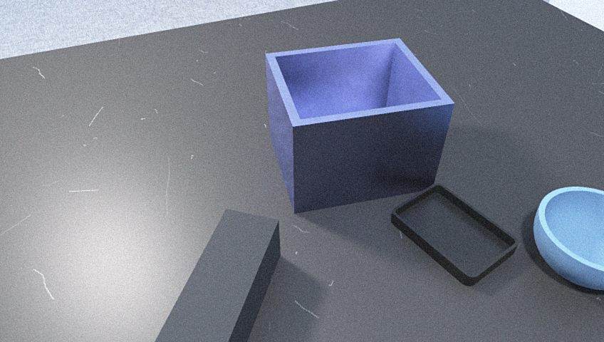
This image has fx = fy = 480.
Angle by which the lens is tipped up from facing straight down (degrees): 48
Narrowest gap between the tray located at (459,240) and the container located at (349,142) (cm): 0.5
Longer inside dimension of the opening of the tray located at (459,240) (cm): 8.8
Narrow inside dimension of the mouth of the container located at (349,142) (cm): 10.7
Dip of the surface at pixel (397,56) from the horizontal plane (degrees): 90
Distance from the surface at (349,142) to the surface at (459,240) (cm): 13.2
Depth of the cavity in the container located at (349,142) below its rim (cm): 9.4
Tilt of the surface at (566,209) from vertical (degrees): 19
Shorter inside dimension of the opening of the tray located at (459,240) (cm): 6.0
